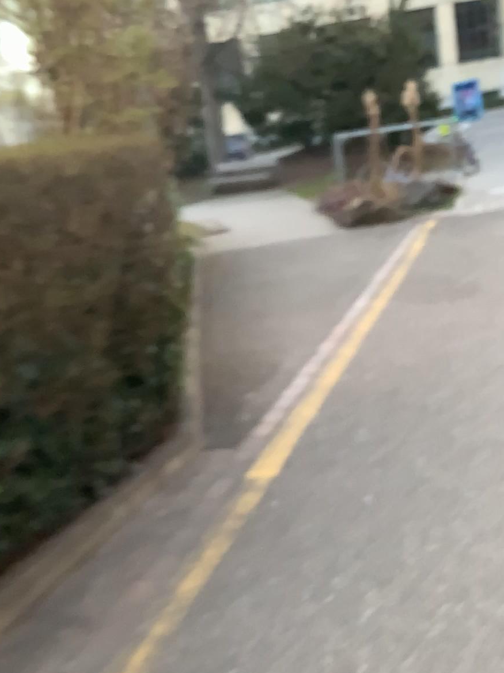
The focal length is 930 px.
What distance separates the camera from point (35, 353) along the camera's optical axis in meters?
3.38

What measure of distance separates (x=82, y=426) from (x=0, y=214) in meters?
1.01

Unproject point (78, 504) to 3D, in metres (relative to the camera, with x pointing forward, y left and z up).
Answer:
(3.73, 0.70, -0.68)

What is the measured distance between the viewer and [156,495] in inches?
159

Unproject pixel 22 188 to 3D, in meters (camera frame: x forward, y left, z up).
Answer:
(3.20, 0.78, 0.50)

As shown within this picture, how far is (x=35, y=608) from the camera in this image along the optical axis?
123 inches

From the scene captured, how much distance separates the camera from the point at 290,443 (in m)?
4.43

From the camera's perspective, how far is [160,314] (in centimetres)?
446

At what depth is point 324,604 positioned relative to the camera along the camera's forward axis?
2846 mm

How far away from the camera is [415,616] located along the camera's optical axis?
268cm

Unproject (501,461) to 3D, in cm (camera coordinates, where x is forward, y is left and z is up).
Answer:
(377, -102, -51)

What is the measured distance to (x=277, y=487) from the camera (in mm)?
3915

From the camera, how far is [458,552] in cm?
305
